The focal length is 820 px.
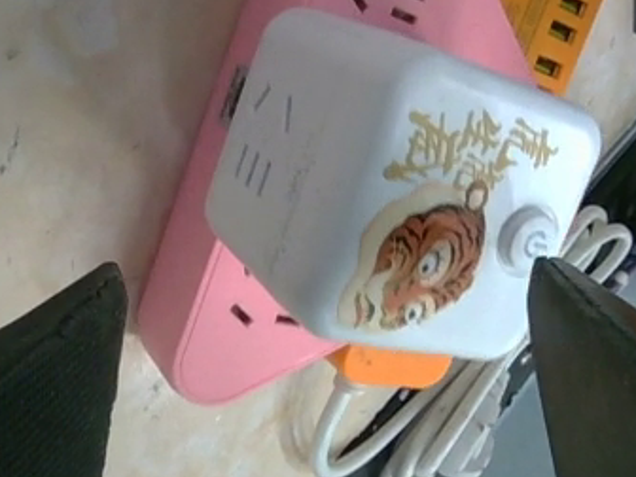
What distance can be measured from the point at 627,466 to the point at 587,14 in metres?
0.203

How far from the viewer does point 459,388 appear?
39.9 centimetres

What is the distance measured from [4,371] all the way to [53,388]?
0.015 metres

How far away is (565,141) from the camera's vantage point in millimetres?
158

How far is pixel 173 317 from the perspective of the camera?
21.0 cm

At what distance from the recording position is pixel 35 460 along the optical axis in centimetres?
10.4

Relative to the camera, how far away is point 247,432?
304 mm

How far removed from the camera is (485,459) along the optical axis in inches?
16.00

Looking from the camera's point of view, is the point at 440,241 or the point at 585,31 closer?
the point at 440,241

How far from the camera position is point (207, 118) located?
21.6cm

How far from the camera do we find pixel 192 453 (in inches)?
11.09

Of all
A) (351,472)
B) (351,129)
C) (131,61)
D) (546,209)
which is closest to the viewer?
(351,129)

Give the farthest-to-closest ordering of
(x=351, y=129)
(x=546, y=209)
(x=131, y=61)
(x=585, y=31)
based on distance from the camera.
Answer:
(x=585, y=31) → (x=131, y=61) → (x=546, y=209) → (x=351, y=129)

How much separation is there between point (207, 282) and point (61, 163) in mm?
45

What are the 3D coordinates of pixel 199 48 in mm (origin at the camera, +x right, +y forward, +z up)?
(-30, 205, 48)

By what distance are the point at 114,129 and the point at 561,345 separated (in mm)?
118

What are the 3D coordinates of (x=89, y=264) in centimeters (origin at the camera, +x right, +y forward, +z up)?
(-5.8, 21.0, -0.6)

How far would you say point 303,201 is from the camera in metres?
0.150

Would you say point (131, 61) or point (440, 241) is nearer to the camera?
point (440, 241)

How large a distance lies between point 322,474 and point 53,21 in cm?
22.4

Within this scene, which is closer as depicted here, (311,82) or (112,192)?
(311,82)

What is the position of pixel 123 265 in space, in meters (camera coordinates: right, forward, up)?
(-0.051, 0.218, -0.007)

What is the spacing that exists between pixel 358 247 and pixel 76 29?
8.2 centimetres
